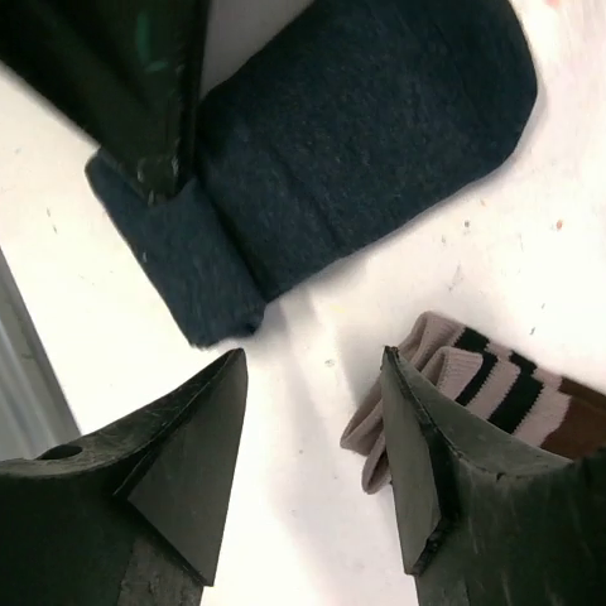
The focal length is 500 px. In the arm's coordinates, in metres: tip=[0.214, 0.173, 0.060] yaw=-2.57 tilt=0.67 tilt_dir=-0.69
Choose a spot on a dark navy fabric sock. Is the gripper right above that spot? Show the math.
Dark navy fabric sock: pixel (379, 106)
Going straight down, the gripper lands at: (349, 314)
Offset right in the image ≈ 0.011 m
Offset up in the image ≈ 0.078 m
Image right, in the arm's axes = (cos(yaw), sin(yaw)) = (cos(-2.57), sin(-2.57)) = (-0.841, -0.541)
Image up, in the arm's axes = (-sin(yaw), cos(yaw)) = (0.541, -0.841)
Move = offset right · image right + offset up · image up = 0.011 · (-0.841, -0.541) + 0.078 · (0.541, -0.841) = (0.033, -0.072) m
Goal = tip + move = (0.214, 0.173) + (0.033, -0.072) = (0.247, 0.101) m
Distance to move = √(0.033² + (-0.072)²) = 0.079 m
Lined up (within 0.02 m)? 0.079 ≥ 0.02, so no
